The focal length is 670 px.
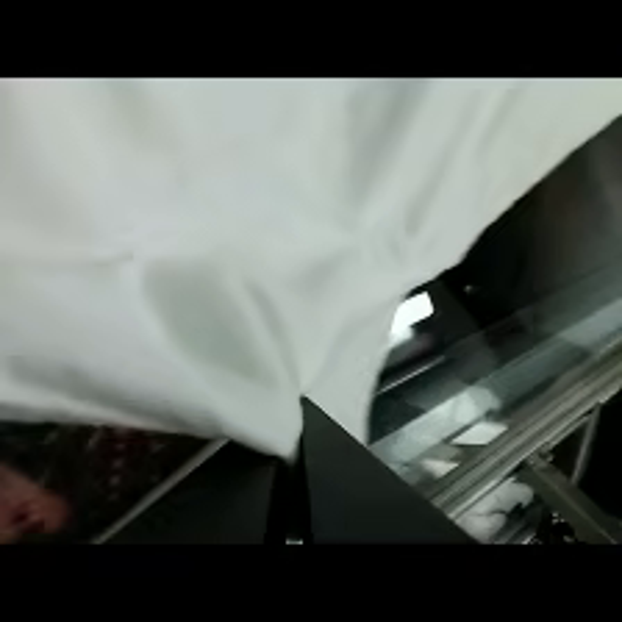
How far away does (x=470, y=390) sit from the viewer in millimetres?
470

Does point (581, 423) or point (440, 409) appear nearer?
point (440, 409)

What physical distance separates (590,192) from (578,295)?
10.1 cm

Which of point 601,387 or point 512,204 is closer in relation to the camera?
point 512,204

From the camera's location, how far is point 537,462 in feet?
1.810

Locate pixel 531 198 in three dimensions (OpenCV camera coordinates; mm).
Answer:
(159, -81, 440)

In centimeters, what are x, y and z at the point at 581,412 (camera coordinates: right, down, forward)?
(26.7, 8.3, 61.0)

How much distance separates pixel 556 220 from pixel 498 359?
10.9cm

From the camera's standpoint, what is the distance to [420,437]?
0.444 m

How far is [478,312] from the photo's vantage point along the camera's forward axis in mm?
464

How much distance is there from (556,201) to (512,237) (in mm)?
50

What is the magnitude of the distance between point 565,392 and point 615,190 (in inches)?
7.53

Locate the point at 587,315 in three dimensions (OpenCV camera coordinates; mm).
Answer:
(253, -5, 567)

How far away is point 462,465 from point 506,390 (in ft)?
0.222

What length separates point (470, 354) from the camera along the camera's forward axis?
0.469 m

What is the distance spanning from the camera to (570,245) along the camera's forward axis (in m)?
0.519

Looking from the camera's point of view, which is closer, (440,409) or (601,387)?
(440,409)

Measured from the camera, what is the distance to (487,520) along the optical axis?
1.937ft

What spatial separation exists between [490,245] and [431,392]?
0.339ft

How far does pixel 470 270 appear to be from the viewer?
1.413ft

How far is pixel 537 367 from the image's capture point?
1.776 feet
